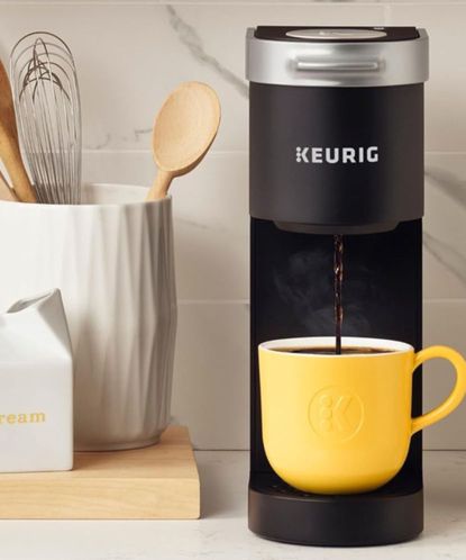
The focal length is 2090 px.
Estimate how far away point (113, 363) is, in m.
1.364
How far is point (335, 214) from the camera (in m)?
1.207
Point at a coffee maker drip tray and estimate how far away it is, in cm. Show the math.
Pixel: (335, 513)
Edges: (249, 511), (422, 517)
Apparent size = sqrt((422 - 249)^2 + (517 - 511)^2) = 173 px
Physical size: about 10.3 cm
Distance from the camera = focal length * physical size / apparent size = 2090 * 10.3 / 173 = 124.4 cm
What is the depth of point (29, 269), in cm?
135.6
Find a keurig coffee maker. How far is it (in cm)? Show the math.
Pixel: (297, 220)
Edges: (332, 544), (337, 27)
Apparent size = sqrt((337 - 332)^2 + (544 - 27)^2) = 517 px
Physical size: about 30.3 cm
Distance from the camera = focal length * physical size / apparent size = 2090 * 30.3 / 517 = 122.5 cm
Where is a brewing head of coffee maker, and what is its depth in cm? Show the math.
Pixel: (336, 126)
Edges: (336, 29), (336, 232)
Apparent size = 232 - 29 = 203 px
Physical size: about 11.7 cm
Distance from the camera = focal length * physical size / apparent size = 2090 * 11.7 / 203 = 120.5 cm
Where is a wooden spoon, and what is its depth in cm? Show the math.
Pixel: (183, 133)
Edges: (155, 199), (204, 83)
Apparent size = sqrt((204 - 155)^2 + (199 - 83)^2) = 126 px
Physical size: about 8.3 cm
Distance from the camera = focal length * physical size / apparent size = 2090 * 8.3 / 126 = 137.7 cm
